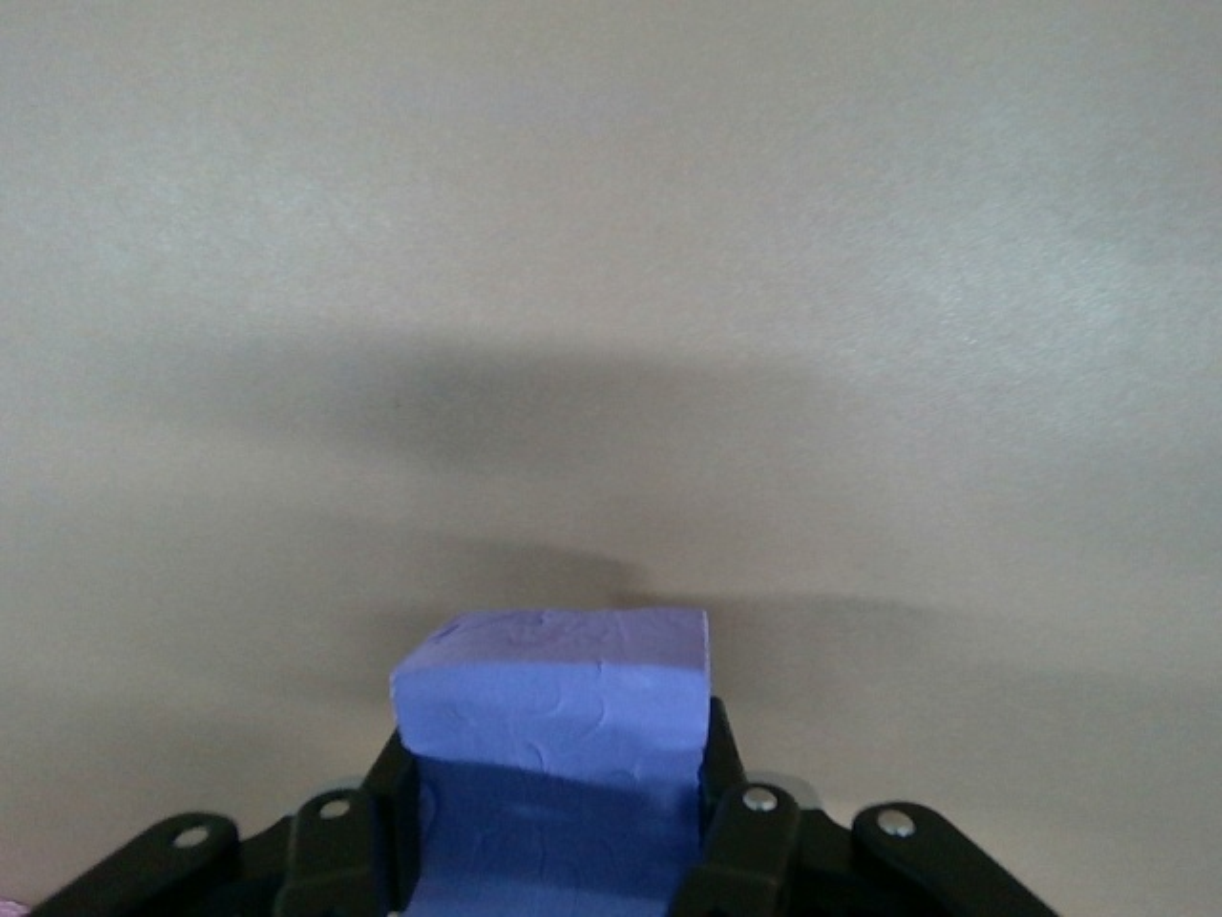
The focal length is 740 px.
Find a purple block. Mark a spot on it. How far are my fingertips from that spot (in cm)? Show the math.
Where the fingertips would meet: at (567, 730), depth ≈ 16.4 cm
Purple block: at (554, 726), depth ≈ 13.0 cm
Ahead = object depth - fingertip depth = 13.0 - 16.4 = -3.4 cm
Right of the fingertips ≈ 0.0 cm
Down from the fingertips ≈ -1.3 cm
Total distance = √(ahead² + right² + down²) = √((-3.4)² + 0.0² + (-1.3)²) = 3.6 cm
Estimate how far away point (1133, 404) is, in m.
0.197
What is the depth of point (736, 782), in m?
0.120
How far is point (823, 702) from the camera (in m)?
0.224
